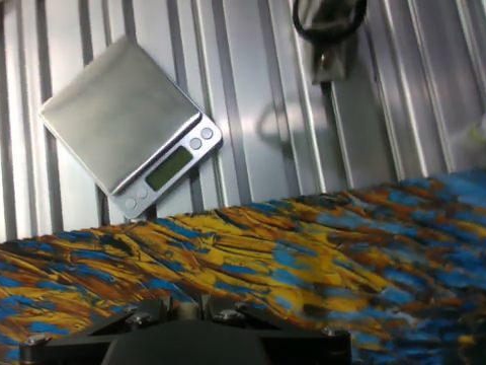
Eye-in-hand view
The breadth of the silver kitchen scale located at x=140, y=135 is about 12.1 centimeters.
